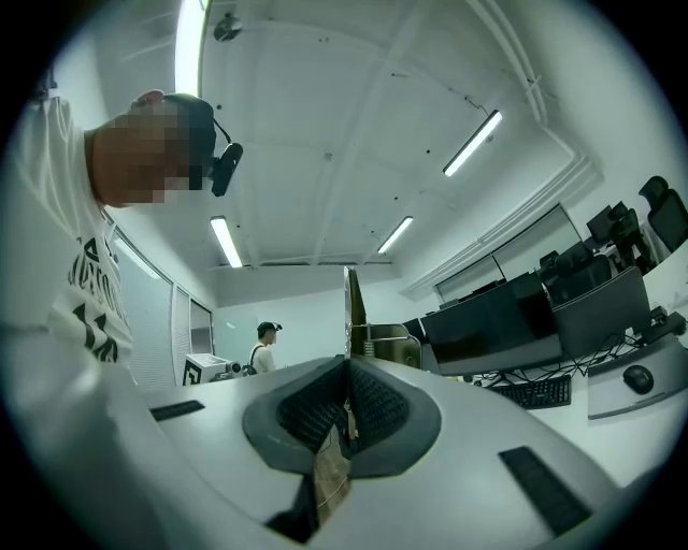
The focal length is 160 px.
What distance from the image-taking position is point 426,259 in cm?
425.8

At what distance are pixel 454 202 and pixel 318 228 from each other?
3.245m

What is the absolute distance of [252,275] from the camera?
3.614 metres

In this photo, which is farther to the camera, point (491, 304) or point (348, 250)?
point (348, 250)

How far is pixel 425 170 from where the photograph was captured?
98.73 inches

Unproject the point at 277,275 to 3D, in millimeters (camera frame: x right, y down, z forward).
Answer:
(-1692, 11, 3860)

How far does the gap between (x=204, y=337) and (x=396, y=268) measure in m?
5.425

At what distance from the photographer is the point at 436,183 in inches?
110.27

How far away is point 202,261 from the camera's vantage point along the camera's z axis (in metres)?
2.549

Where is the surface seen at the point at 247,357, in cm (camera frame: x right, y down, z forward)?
(-195.7, 164.2, 274.9)

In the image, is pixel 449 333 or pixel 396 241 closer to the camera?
pixel 449 333

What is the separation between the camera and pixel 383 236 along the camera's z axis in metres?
4.235

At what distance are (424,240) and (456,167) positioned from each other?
2524 mm

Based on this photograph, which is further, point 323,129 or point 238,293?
point 238,293

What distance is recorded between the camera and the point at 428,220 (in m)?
3.941

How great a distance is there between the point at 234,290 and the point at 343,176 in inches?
129.13

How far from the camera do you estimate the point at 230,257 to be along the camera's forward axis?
227.5 centimetres

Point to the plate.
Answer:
[349,305]
